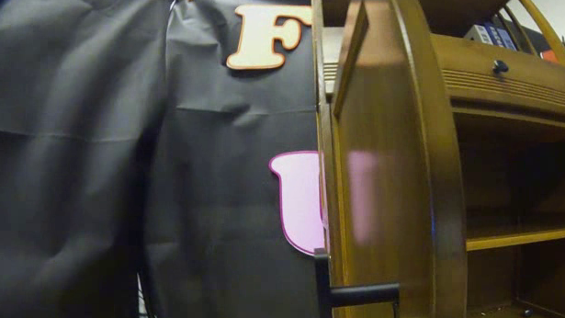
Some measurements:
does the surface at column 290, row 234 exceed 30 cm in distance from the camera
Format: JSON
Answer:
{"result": true}
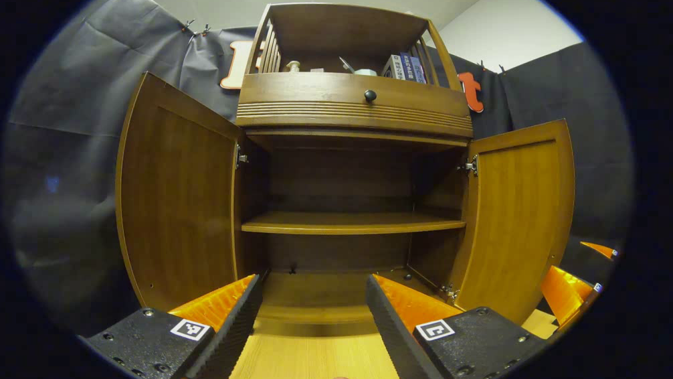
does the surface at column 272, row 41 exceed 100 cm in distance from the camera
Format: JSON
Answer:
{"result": false}
